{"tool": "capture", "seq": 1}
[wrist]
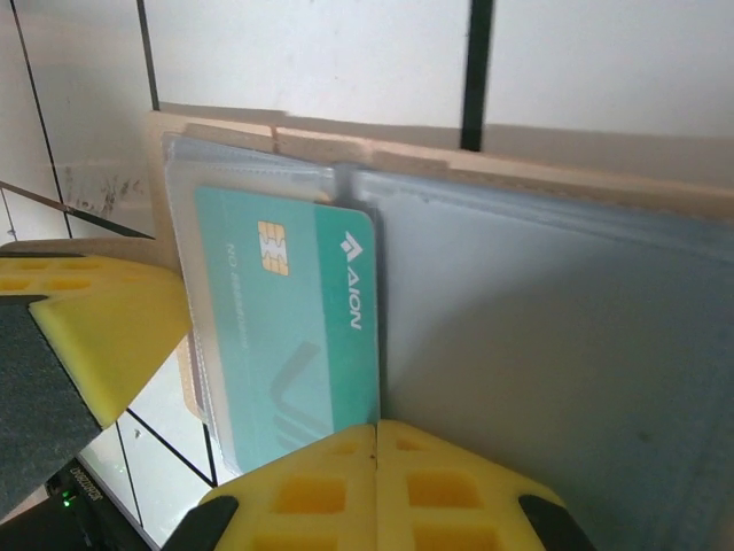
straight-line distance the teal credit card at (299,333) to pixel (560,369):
5 cm
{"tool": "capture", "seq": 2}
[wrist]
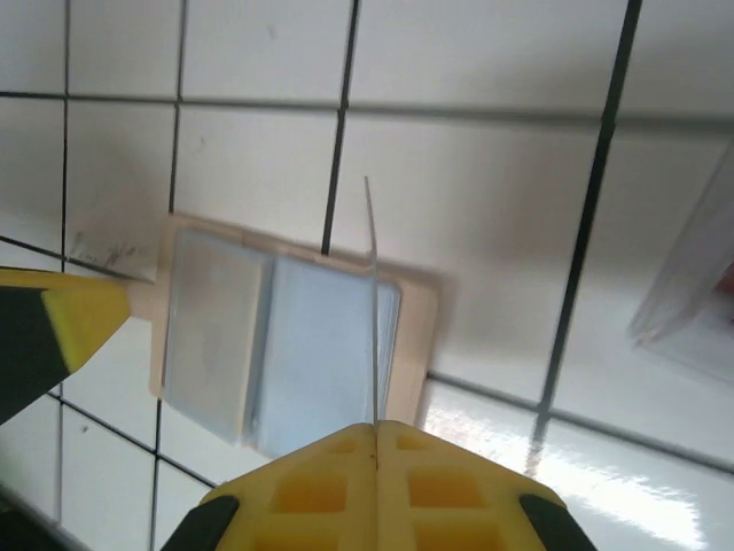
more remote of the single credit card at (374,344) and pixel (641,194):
the single credit card at (374,344)
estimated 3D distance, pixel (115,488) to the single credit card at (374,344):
22 cm
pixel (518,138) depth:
16 cm
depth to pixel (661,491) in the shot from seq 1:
6 cm
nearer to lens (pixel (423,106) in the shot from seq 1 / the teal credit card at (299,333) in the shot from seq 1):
pixel (423,106) in the shot from seq 1
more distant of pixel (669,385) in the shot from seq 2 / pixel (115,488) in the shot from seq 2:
pixel (115,488) in the shot from seq 2
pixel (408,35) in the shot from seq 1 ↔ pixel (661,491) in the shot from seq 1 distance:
8 cm
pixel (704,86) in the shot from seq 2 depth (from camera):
13 cm
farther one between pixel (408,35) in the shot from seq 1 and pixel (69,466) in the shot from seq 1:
pixel (69,466) in the shot from seq 1
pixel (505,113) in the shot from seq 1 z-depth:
7 cm
